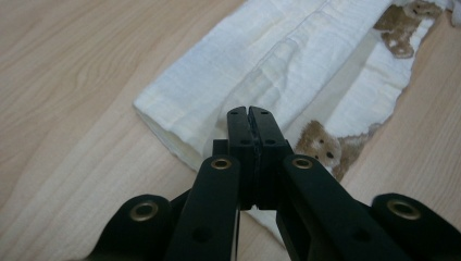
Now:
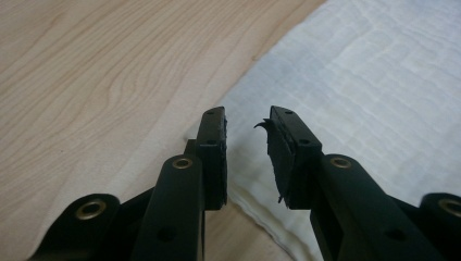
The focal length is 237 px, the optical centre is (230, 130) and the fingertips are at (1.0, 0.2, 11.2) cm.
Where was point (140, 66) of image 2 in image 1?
[104, 57]
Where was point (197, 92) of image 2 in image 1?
[148, 75]
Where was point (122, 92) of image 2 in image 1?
[88, 77]
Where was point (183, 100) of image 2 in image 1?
[137, 82]
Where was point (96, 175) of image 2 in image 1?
[64, 141]
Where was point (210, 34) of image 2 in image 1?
[161, 30]
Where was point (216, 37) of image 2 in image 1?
[167, 33]
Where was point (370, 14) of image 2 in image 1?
[283, 7]
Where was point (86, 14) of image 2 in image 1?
[60, 19]
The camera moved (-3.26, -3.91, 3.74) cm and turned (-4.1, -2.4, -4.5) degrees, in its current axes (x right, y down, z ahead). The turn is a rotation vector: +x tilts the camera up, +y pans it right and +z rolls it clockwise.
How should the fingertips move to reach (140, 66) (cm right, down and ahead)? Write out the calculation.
Same point in image 1: (104, 57)
Lens distortion: small
Corrected for the turn = (104, 57) rotated by (4.1, 2.4, 4.5) degrees = (120, 30)
Parallax in y = 30 - 66 = -36 px
Pixels from centre = 30 - 130 = -100 px
Depth = (focal length * move down - pixels from centre * move ahead) / parallax = (237 * (-3.91) - (-100) * 3.74) / (-36) = (-926.67 - (-374)) / (-36) = -552.67 / (-36) = 15.4 cm
Right of the camera = (x - centre x) * depth / focal length = (140 - 230) * 15.4 / 237 = -5.8 cm
Down from the camera = (y - centre y) * depth / focal length = (66 - 130) * 15.4 / 237 = -4.2 cm
From the fingertips = (right, down, depth) - fingertips = (-5.8, -4.2, 15.4) - (1.0, 0.2, 11.2) = (-6.8, -4.4, 4.2) cm
Between the fingers? no
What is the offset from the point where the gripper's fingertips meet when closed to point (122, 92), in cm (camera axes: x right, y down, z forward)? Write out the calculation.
Same point in image 1: (88, 77)
Lens distortion: small
Corrected for the turn = (88, 77) rotated by (4.1, 2.4, 4.5) degrees = (104, 50)
Parallax in y = 50 - 92 = -42 px
Pixels from centre = 50 - 130 = -80 px
Depth = (focal length * move down - pixels from centre * move ahead) / parallax = (237 * (-3.91) - (-80) * 3.74) / (-42) = (-926.67 - (-299.2)) / (-42) = -627.47 / (-42) = 14.9 cm
Right of the camera = (x - centre x) * depth / focal length = (122 - 230) * 14.9 / 237 = -6.8 cm
Down from the camera = (y - centre y) * depth / focal length = (92 - 130) * 14.9 / 237 = -2.4 cm
From the fingertips = (right, down, depth) - fingertips = (-6.8, -2.4, 14.9) - (1.0, 0.2, 11.2) = (-7.8, -2.6, 3.7) cm
Between the fingers? no
